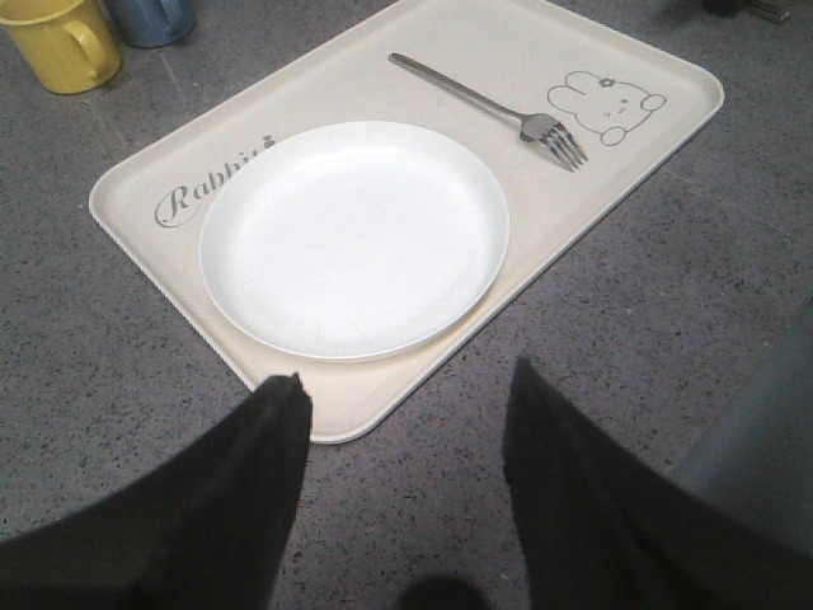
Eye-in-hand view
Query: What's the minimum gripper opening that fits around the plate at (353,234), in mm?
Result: About 183 millimetres.
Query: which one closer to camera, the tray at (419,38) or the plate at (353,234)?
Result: The plate.
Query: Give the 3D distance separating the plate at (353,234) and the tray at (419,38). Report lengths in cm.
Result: About 22 centimetres.
